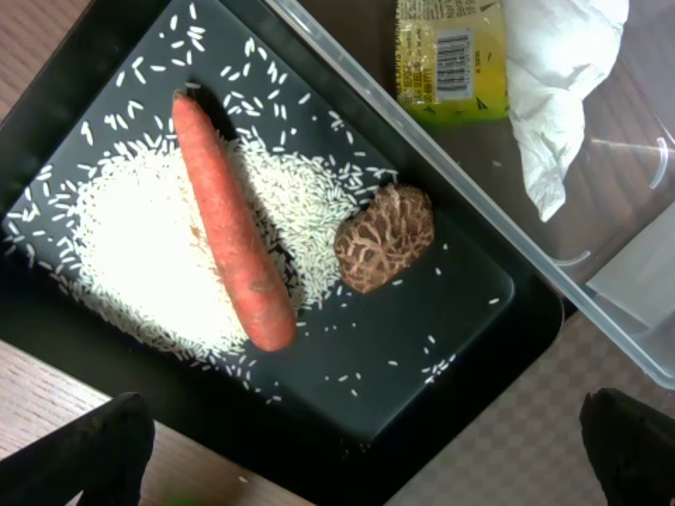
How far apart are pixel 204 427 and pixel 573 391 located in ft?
0.831

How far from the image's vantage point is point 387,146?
0.786 feet

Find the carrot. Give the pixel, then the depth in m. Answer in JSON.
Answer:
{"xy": [232, 226], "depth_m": 0.225}

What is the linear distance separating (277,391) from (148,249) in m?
0.115

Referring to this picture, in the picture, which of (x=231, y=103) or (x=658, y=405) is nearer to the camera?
(x=231, y=103)

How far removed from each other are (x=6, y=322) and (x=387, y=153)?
20.0 centimetres

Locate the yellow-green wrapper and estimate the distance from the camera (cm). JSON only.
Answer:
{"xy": [449, 58], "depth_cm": 20.6}

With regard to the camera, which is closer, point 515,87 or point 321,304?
point 515,87

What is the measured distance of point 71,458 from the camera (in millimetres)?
73

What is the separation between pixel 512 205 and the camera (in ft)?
0.873

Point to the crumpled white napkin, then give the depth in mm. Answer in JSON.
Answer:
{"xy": [556, 70], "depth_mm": 218}

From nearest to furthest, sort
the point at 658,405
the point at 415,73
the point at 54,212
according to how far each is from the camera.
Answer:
the point at 415,73 < the point at 54,212 < the point at 658,405

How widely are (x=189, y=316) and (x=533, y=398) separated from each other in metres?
0.241

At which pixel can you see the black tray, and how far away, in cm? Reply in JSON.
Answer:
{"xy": [478, 301], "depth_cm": 28.4}

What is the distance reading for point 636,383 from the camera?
12.81 inches

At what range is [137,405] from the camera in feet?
0.306

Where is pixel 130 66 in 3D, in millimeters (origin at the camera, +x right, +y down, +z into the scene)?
(-96, -86, 217)

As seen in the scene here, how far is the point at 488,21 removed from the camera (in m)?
0.201

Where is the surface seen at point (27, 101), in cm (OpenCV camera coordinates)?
(-11.8, -5.8, 18.1)

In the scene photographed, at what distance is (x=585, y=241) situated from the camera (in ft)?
0.917

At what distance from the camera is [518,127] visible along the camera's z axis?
23.4cm
